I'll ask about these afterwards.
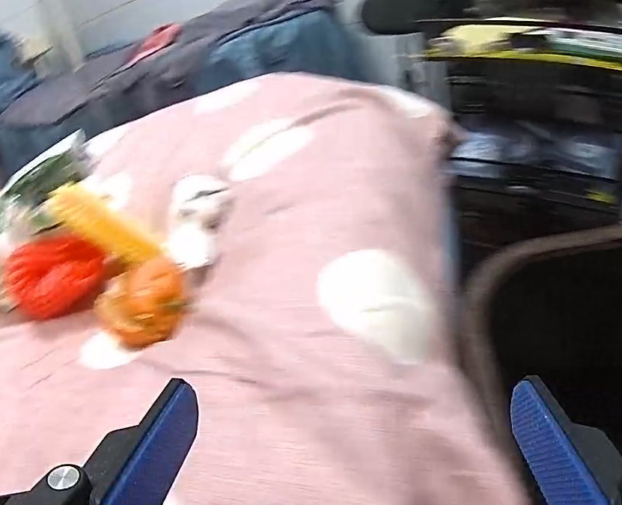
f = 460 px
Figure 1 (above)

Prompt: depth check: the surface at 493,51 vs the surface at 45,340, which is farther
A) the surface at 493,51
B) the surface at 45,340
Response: A

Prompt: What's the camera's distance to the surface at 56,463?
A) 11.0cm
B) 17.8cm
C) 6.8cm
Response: B

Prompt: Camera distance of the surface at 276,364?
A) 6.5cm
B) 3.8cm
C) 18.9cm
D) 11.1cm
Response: C

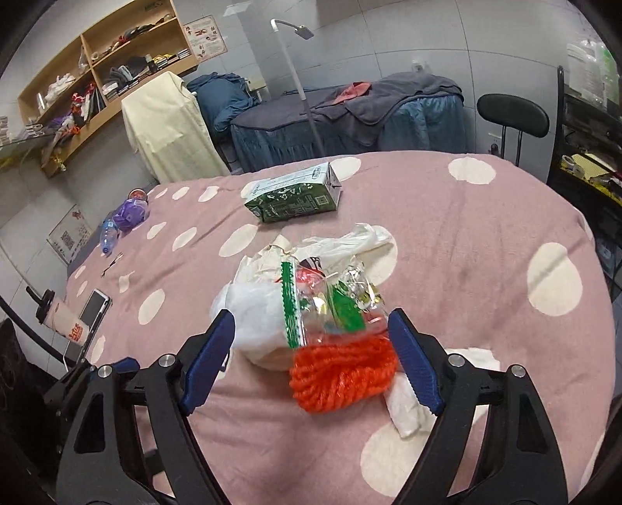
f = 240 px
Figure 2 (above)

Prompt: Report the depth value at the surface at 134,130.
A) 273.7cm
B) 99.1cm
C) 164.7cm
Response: B

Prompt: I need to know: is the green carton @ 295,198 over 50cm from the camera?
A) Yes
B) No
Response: B

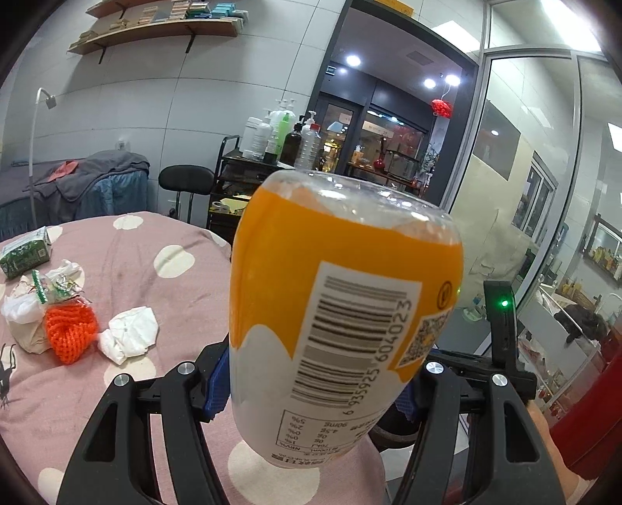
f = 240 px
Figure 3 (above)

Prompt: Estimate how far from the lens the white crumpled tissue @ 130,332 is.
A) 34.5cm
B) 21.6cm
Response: B

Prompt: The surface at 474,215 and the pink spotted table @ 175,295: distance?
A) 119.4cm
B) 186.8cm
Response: B

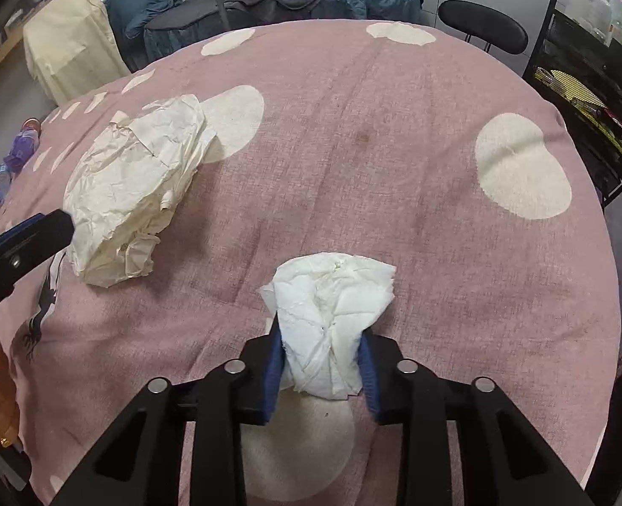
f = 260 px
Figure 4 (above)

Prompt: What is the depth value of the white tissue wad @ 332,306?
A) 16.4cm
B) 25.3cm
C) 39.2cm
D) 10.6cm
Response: D

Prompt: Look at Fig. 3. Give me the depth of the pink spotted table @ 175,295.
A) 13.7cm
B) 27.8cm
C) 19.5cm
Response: B

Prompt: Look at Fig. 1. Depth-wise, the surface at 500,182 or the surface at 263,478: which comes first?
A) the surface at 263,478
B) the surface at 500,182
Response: A

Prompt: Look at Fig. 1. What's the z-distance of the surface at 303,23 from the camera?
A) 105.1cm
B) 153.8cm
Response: A

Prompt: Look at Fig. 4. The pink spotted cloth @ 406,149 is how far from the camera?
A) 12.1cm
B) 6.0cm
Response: A

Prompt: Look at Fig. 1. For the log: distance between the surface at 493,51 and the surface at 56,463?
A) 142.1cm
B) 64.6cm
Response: B

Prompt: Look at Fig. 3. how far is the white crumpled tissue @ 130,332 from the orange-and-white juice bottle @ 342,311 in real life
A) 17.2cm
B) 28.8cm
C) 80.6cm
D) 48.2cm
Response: B

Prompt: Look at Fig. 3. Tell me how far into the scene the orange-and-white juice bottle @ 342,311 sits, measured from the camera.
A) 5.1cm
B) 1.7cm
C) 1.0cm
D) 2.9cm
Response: A

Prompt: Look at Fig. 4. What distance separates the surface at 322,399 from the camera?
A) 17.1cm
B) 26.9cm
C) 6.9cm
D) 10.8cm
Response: D

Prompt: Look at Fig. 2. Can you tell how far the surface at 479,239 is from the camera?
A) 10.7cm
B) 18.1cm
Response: B

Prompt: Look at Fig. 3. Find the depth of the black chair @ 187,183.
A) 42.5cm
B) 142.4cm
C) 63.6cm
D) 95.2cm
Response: D

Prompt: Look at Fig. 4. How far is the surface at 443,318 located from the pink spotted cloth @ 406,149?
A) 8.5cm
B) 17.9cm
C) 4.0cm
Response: A

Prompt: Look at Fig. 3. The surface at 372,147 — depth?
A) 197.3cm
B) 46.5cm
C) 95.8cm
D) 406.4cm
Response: D

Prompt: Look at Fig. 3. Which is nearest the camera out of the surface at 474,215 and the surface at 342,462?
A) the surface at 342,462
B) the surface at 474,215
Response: A

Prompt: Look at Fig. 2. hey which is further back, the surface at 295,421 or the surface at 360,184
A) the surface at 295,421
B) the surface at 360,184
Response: B

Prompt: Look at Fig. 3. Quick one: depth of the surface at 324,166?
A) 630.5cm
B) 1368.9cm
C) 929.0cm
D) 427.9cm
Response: D

